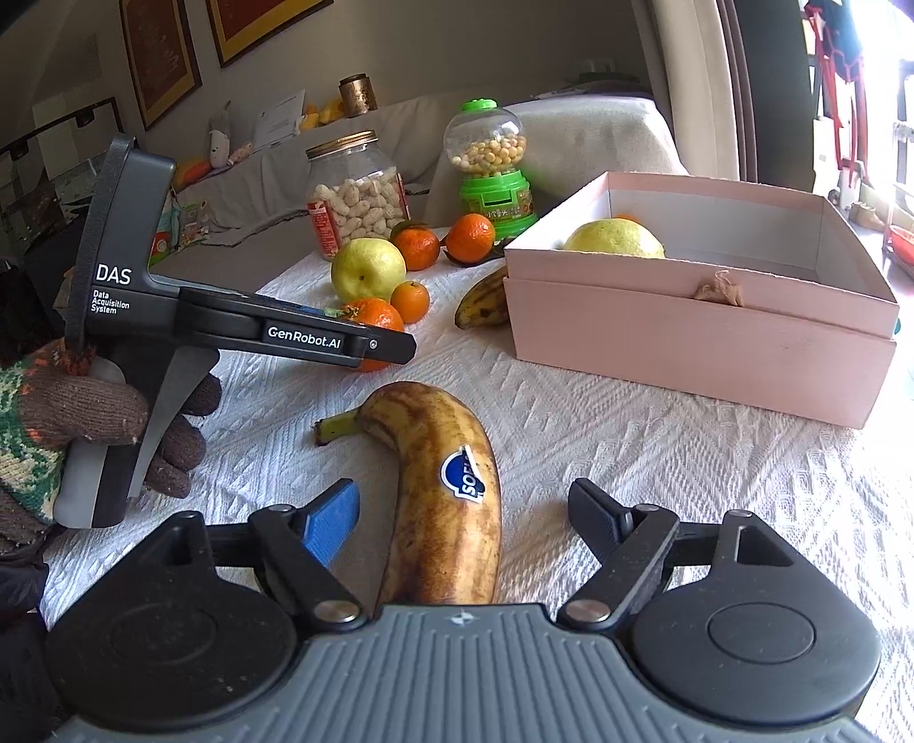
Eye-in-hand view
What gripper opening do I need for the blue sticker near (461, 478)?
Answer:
1.2 cm
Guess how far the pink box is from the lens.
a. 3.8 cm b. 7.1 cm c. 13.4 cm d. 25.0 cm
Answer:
c
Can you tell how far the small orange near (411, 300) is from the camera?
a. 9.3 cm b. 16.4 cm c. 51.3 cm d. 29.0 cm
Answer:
d
